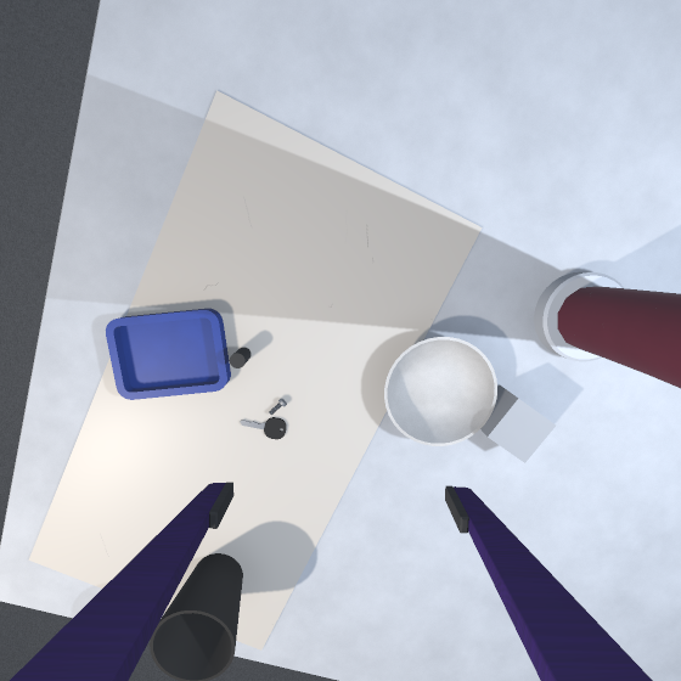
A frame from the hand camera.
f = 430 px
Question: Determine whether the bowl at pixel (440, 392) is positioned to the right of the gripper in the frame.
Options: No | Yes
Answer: Yes

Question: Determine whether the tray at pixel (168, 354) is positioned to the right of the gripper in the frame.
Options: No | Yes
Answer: No

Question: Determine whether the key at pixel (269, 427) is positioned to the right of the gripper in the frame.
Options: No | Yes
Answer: No

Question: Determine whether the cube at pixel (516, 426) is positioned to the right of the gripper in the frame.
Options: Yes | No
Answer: Yes

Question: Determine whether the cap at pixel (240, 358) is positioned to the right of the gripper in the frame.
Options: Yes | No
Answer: No

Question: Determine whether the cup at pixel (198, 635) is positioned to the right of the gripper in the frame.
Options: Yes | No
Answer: No

